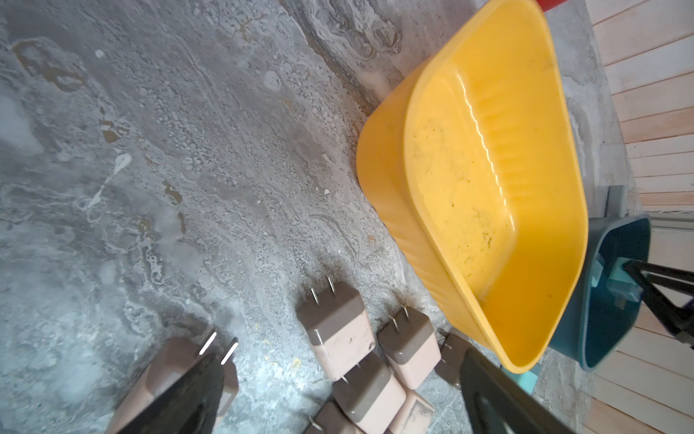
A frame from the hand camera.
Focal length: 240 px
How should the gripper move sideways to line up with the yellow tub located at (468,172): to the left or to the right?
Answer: Right.
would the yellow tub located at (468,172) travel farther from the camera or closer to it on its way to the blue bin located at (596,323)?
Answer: Farther.
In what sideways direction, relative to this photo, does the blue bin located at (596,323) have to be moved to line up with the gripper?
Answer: Left.
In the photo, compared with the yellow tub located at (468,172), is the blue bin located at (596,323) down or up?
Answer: Down.
